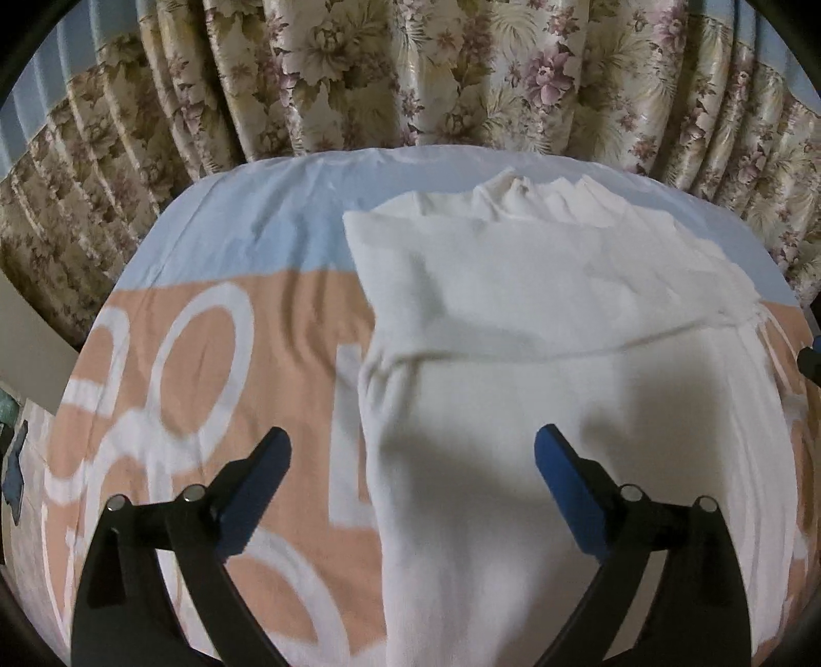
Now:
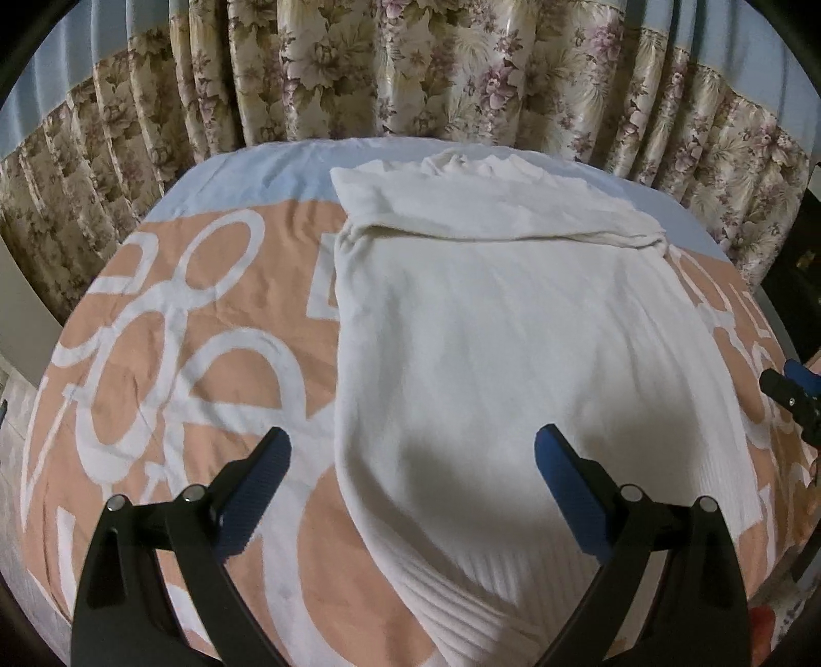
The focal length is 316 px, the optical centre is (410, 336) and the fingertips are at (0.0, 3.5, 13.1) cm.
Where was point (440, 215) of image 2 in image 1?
[512, 313]
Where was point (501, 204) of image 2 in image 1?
[591, 280]
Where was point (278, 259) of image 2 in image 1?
[276, 398]
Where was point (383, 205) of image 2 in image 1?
[428, 299]
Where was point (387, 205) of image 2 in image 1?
[435, 295]
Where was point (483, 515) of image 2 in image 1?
out of view
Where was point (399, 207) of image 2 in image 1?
[453, 300]
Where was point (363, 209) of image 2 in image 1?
[398, 314]
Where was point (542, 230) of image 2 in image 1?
[647, 327]
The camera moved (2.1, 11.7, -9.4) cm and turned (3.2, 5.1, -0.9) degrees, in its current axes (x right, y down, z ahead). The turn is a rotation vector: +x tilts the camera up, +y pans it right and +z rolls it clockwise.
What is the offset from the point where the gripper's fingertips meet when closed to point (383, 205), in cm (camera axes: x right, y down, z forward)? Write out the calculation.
In image 1: (428, 299)
Lens distortion: too large to triangulate
Estimated depth ~ 29.0 cm
Right of the camera ~ -2.7 cm
Down from the camera ~ -12.9 cm
Offset = (right, down, depth) - fingertips = (-2.7, -12.9, 29.0) - (0.0, 3.5, 13.1) = (-2.7, -16.4, 15.9) cm
Between the fingers? no
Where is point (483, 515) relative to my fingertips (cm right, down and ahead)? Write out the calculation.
In image 1: out of view, so can't triangulate
Estimated depth ~ 14.4 cm
Right of the camera ~ 3.8 cm
Down from the camera ~ 9.4 cm
Offset = (right, down, depth) - fingertips = (3.8, 9.4, 14.4) - (0.0, 3.5, 13.1) = (3.8, 5.9, 1.3) cm
Between the fingers? no
